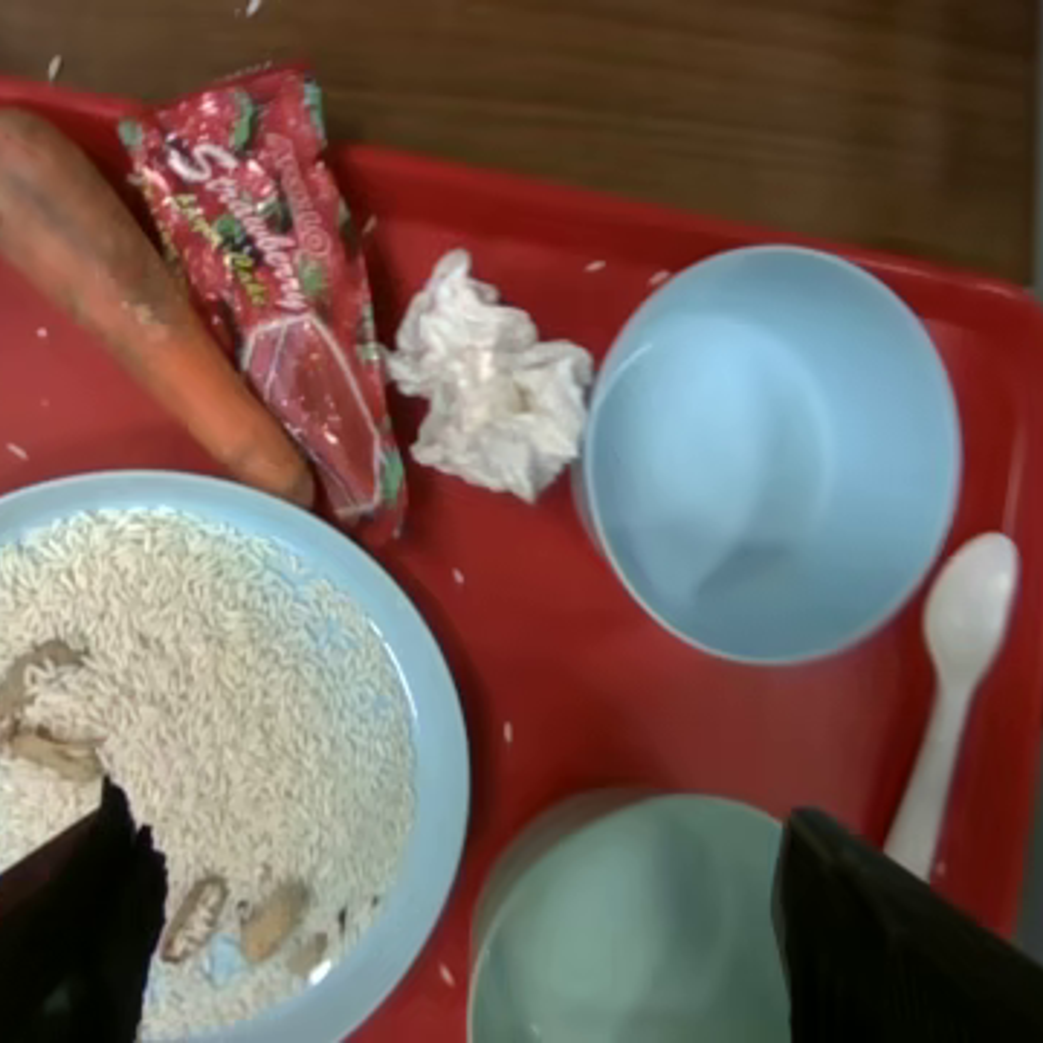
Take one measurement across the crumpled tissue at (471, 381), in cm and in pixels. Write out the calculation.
Real size ≈ 6.2 cm
Opposite edges: (400, 322), (569, 462)
Size in the image = √((569 − 400)² + (462 − 322)²) = 219 px
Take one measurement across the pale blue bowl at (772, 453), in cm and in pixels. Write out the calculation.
Real size ≈ 11.8 cm
Opposite edges: (706, 651), (837, 258)
Size in the image = √((837 − 706)² + (651 − 258)²) = 414 px
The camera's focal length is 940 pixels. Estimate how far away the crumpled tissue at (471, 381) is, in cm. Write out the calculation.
Distance = focal length × real size / size in the image = 940 × 6.2 / 219 = 26.6 cm
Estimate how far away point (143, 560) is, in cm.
26.6
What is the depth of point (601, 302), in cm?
29.9
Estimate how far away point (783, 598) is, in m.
0.294
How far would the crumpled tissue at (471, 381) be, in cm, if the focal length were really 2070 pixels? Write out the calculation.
Distance = focal length × real size / size in the image = 2070 × 6.2 / 219 = 58.6 cm
